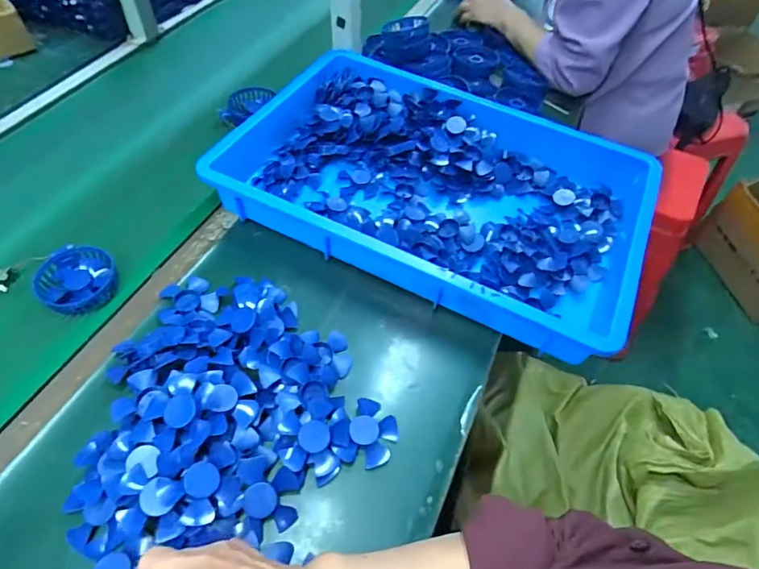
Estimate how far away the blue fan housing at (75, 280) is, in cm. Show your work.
Opposite edges: (32, 280), (118, 280)
Real size ≈ 10.7 cm
Apparent size = 118 - 32 = 86 px
Focal length ≈ 460 px
Distance from the camera = focal length * real size / apparent size = 460 * 10.7 / 86 = 57.2 cm
